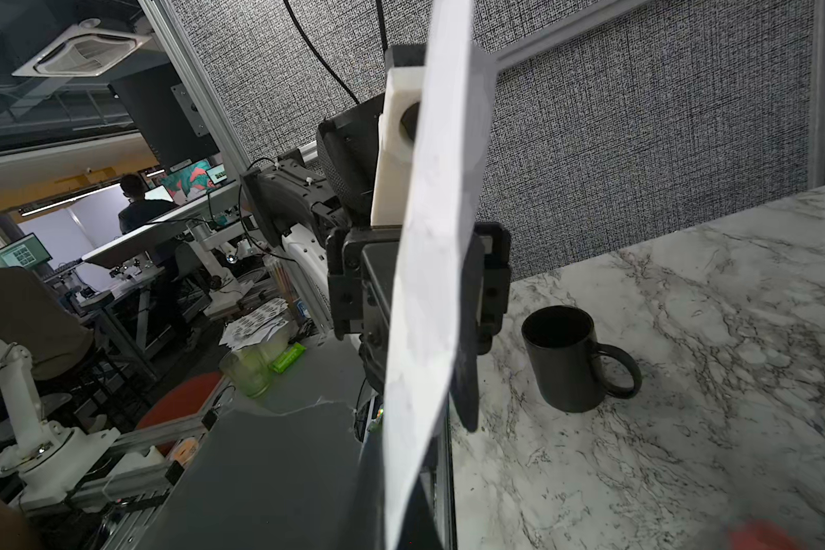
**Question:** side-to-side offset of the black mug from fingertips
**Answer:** Something like 0.210 m to the right.

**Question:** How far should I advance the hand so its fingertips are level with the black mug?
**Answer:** 0.259 m in the pointing direction.

